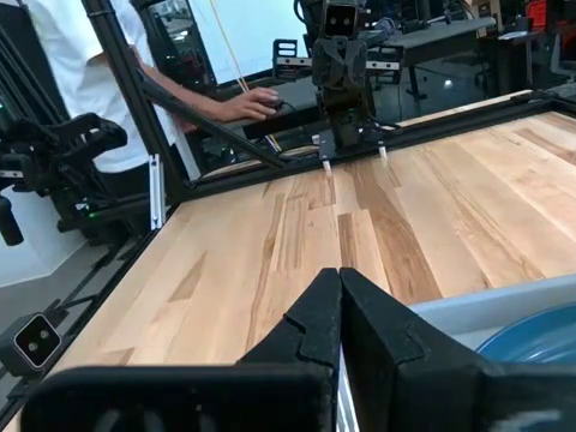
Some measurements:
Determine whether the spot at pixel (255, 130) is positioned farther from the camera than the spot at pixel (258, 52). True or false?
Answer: false
